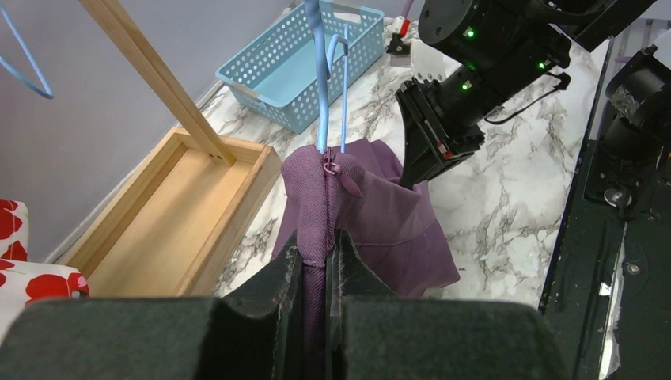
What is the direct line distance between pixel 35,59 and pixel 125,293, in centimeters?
About 37.8 cm
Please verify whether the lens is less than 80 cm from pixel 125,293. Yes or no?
Yes
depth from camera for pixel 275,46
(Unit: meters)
About 0.745 m
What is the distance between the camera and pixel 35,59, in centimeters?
About 51.1 cm
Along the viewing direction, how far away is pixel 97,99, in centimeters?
About 60.2 cm
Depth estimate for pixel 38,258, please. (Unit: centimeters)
About 60.0 cm
